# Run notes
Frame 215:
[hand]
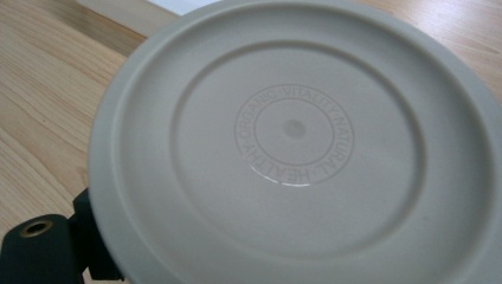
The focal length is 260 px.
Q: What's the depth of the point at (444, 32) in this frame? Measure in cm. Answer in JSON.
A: {"answer_cm": 23.7}
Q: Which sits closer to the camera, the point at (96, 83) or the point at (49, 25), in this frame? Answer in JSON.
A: {"answer": "point at (96, 83)"}
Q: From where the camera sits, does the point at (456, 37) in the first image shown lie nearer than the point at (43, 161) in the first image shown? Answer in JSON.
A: {"answer": false}
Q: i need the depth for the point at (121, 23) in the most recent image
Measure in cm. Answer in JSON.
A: {"answer_cm": 22.5}
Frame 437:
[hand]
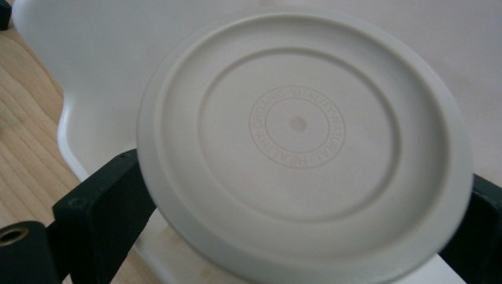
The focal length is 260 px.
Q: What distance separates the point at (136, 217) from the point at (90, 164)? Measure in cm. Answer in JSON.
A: {"answer_cm": 4.0}
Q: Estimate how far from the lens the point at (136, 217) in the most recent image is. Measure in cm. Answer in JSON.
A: {"answer_cm": 8.2}
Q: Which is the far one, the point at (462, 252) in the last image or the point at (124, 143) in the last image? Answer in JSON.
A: {"answer": "point at (124, 143) in the last image"}
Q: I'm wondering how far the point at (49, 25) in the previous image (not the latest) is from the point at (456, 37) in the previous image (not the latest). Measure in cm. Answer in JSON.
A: {"answer_cm": 37.3}
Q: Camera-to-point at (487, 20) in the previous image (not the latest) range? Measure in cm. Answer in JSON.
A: {"answer_cm": 24.6}
